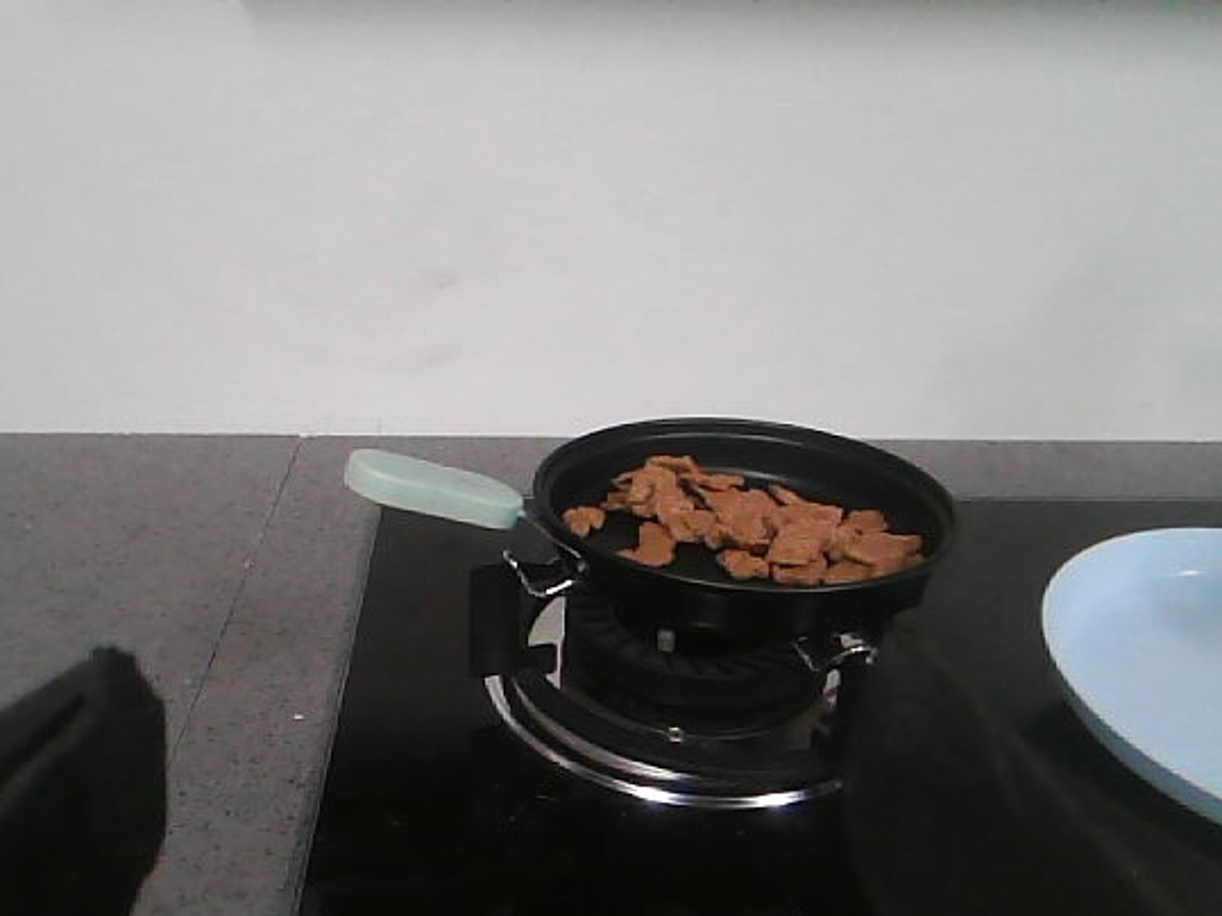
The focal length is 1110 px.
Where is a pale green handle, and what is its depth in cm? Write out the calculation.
Location: (402, 481)
Endpoints: (345, 469), (522, 510)
Size in the image = sqrt((522 - 345)^2 + (510 - 469)^2) = 182 px
Real size: about 6.3 cm
Distance from the camera = focal length * real size / size in the image = 1110 * 6.3 / 182 = 38.4 cm
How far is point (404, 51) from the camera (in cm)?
61.6
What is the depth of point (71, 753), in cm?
8.3
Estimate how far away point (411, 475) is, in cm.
38.0
